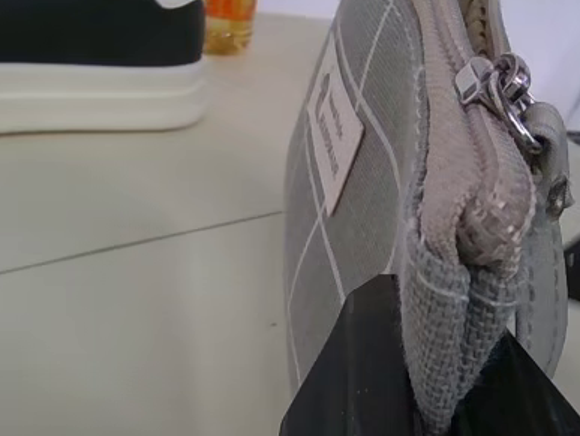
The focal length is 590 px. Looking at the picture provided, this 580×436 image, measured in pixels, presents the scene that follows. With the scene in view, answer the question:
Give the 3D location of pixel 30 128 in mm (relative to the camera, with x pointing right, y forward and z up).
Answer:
(-133, 322, 46)

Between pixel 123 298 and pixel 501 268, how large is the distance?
19.6cm

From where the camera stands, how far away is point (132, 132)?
360mm

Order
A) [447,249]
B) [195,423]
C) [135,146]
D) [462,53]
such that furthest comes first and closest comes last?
[135,146] > [195,423] > [462,53] > [447,249]

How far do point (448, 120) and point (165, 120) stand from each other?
30.2cm

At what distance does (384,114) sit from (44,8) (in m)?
0.234

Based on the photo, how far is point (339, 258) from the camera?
143 mm

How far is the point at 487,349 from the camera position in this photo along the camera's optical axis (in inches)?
2.46

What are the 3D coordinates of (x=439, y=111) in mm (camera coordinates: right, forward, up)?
(22, 87, 16)

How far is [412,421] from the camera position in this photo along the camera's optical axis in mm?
59

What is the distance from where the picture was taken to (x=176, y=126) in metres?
0.374

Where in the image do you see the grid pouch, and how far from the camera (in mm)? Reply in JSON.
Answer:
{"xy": [384, 180], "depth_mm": 127}

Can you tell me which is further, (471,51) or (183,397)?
(183,397)

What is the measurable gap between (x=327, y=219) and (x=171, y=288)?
111 mm

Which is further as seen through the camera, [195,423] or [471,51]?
[195,423]

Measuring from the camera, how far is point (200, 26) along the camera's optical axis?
366 mm

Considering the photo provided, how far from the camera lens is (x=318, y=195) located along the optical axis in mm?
164

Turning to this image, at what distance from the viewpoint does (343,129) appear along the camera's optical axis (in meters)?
0.153
